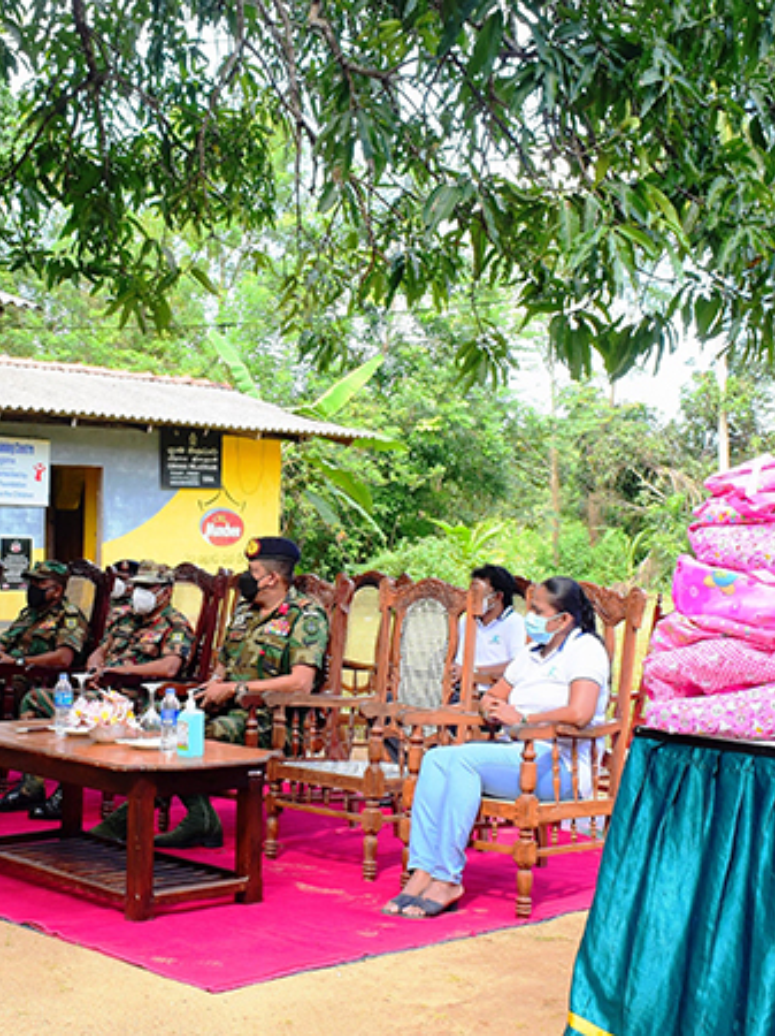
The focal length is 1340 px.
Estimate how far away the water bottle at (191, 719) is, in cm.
498.8
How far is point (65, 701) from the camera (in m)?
5.63
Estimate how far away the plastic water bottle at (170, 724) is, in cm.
509.0
